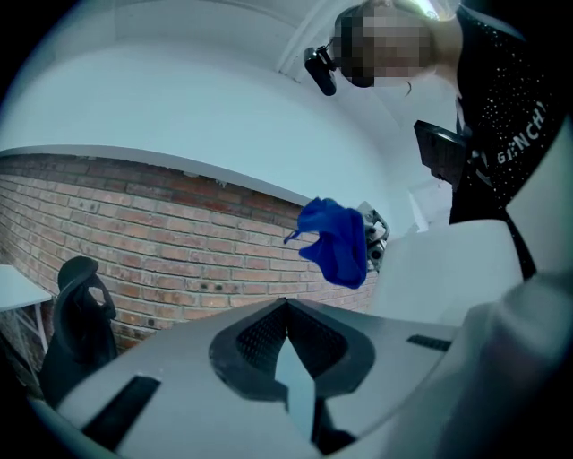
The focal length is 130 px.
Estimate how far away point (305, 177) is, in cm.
70.8
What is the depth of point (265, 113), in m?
0.646
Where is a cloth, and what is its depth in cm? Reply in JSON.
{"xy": [338, 252], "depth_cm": 17.5}
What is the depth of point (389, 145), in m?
1.720
